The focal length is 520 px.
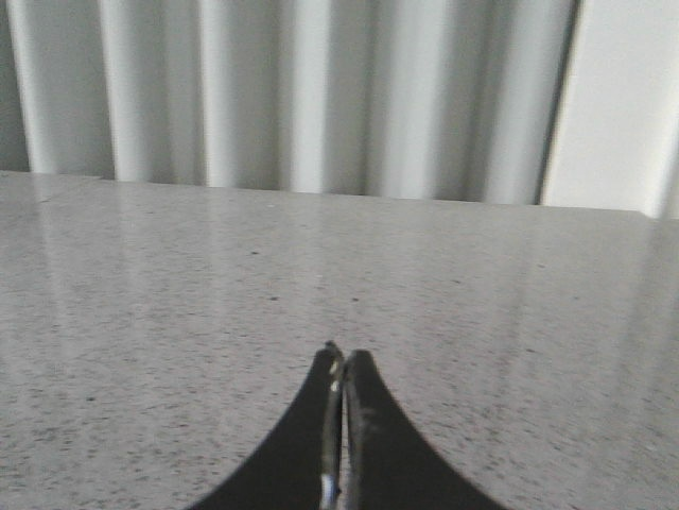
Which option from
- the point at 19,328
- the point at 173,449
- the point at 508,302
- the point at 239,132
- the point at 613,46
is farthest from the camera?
the point at 239,132

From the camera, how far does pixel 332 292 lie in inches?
15.59

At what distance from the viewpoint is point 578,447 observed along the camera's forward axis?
0.821 ft

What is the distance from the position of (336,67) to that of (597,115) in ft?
0.993

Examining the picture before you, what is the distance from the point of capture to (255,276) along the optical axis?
1.371 ft

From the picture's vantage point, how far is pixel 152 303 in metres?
0.371

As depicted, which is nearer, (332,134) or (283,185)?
(332,134)

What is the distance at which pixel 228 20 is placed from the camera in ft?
1.963

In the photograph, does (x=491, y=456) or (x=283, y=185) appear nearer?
(x=491, y=456)

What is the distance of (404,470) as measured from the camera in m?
0.070

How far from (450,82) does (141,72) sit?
0.372 m

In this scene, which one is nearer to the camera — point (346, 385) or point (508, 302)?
point (346, 385)

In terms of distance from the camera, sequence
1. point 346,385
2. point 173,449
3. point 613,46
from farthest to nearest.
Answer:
point 613,46 > point 173,449 > point 346,385

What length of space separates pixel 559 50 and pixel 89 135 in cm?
57.4

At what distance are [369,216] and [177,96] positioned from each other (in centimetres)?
27.5

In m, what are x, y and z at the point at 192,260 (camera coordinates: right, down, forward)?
(-0.129, 0.015, 0.443)

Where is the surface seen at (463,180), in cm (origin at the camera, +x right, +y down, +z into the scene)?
(15.4, -8.2, 66.8)

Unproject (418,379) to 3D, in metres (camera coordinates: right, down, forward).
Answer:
(0.043, 0.077, 0.296)

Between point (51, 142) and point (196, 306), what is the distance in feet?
1.463

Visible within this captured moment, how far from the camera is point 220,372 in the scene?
0.296 m

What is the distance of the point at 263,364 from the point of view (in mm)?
304

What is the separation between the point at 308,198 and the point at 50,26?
1.183 feet

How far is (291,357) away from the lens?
1.025ft
